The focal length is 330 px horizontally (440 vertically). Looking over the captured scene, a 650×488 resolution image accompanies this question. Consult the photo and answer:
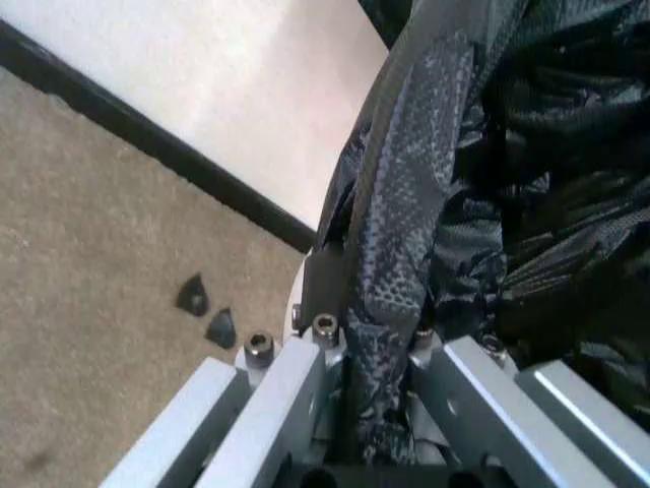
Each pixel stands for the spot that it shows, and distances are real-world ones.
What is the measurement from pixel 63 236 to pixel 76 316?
73mm

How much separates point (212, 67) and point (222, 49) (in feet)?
0.082

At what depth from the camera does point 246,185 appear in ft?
1.708

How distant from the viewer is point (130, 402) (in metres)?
0.382

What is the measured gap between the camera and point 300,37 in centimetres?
36.1

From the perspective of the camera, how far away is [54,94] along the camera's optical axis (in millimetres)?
405

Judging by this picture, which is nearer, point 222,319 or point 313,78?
point 313,78

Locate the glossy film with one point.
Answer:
(391, 264)

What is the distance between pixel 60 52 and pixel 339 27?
1.059ft

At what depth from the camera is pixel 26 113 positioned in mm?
385

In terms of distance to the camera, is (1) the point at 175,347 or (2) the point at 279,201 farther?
(2) the point at 279,201

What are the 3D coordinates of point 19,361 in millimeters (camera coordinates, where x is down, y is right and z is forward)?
(88, -306, 327)

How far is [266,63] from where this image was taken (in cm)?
38.2

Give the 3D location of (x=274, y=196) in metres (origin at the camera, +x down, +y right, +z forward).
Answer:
(-0.060, -0.079, 0.537)

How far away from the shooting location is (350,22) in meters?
0.351

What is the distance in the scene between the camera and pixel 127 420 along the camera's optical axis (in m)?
0.374

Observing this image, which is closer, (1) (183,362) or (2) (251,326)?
(1) (183,362)

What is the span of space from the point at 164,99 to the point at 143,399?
0.280 metres
